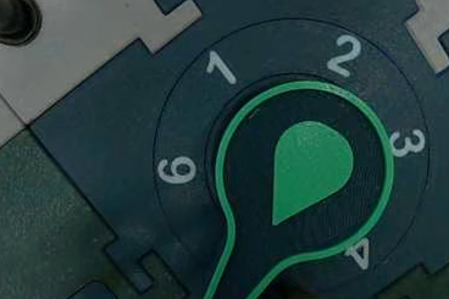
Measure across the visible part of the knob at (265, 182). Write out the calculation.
Actual size ≈ 3.8 cm
Opposite edges: (228, 123), (315, 259)
Size in the image = √((315 − 228)² + (259 − 123)²) = 161 px
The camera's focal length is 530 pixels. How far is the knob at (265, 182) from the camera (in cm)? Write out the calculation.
Depth = focal length × actual size ÷ size in the image = 530 × 3.8 ÷ 161 = 12.5 cm
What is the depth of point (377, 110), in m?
0.139
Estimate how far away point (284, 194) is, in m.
0.122
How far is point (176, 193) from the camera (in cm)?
14.1
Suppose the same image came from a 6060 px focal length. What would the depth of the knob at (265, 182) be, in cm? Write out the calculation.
Depth = focal length × actual size ÷ size in the image = 6060 × 3.8 ÷ 161 = 143.0 cm
